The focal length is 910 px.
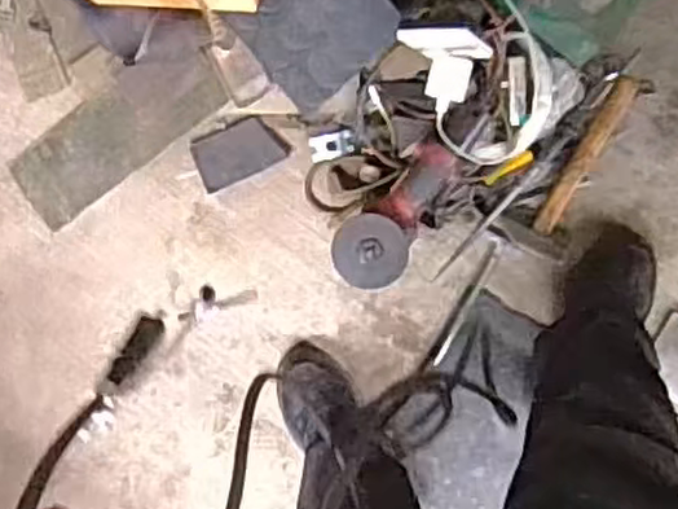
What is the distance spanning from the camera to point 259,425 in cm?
117.1

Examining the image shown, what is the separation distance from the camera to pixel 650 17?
1.136 metres

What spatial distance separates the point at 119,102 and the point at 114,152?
0.206 feet

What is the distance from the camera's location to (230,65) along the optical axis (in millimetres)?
1108

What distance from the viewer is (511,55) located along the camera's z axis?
109.3 centimetres

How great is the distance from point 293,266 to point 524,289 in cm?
29.7

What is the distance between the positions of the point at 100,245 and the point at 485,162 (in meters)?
0.493

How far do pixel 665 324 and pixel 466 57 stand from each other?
42.8 centimetres

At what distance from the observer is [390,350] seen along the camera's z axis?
1.190m

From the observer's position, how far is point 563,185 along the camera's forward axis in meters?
1.173

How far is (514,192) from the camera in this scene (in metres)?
1.168

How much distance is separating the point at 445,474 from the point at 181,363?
36.6cm

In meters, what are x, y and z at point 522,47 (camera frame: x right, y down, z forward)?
(0.214, -0.245, 1.091)

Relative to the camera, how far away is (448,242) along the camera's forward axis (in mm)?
1174

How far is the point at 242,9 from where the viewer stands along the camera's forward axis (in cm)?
105.9

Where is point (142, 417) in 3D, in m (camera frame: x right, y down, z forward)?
(-0.252, 0.209, 1.164)

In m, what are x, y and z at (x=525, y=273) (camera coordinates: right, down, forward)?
(0.236, 0.024, 1.189)

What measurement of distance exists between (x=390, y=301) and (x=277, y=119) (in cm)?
27.3
